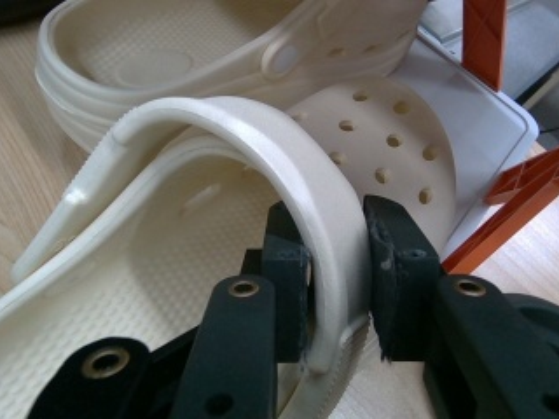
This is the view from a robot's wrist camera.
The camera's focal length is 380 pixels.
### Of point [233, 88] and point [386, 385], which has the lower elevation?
point [386, 385]

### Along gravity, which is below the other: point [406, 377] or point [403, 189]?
point [406, 377]

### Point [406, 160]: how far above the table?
66 mm

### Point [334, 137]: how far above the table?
59 mm

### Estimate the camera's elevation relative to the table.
186 mm

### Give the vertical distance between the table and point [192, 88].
64 mm

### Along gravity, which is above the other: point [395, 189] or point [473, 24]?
point [395, 189]

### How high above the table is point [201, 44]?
42 mm

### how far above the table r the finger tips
91 mm

